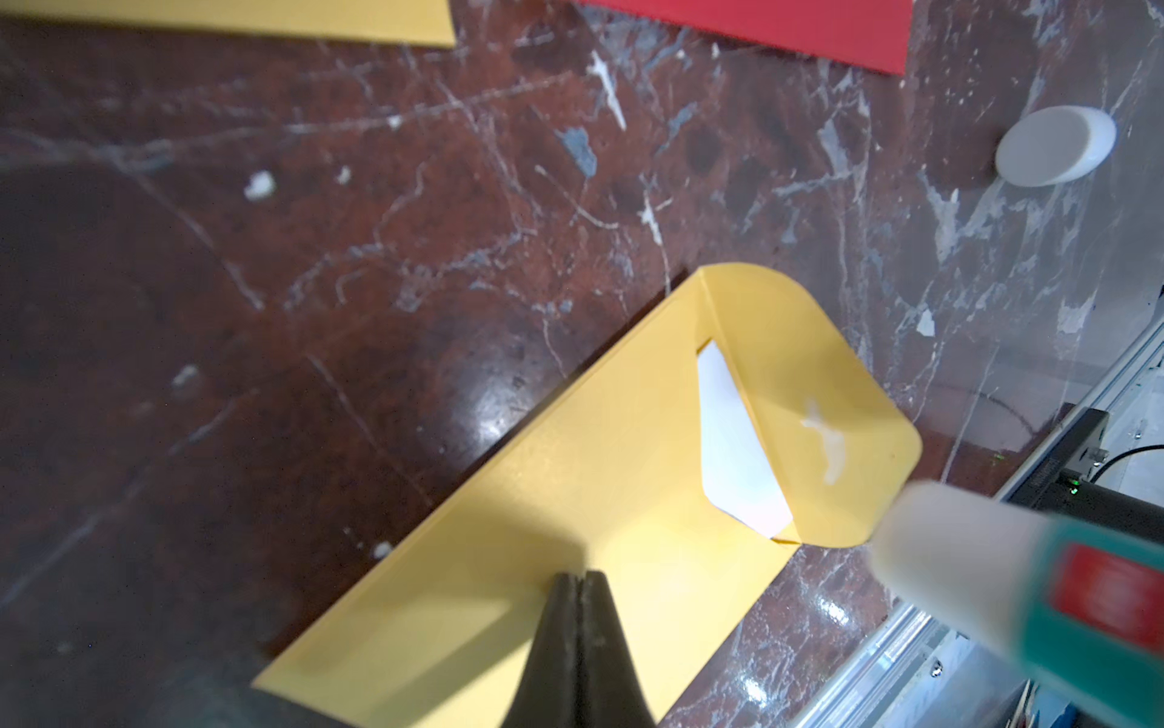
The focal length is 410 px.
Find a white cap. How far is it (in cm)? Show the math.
Location: (1056, 147)
Edges: (1050, 107), (1061, 183)
Size in the image = √((1061 − 1050)² + (183 − 107)²) = 77 px
True size ≈ 2.5 cm
Depth = focal length × true size ÷ size in the image = 410 × 2.5 ÷ 77 = 13.3 cm
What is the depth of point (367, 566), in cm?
7.4
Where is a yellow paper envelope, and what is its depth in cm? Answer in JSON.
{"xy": [567, 492], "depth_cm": 9.0}
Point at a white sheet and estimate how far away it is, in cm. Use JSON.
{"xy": [736, 452], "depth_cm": 11.3}
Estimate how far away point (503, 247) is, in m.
0.07
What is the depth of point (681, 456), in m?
0.10
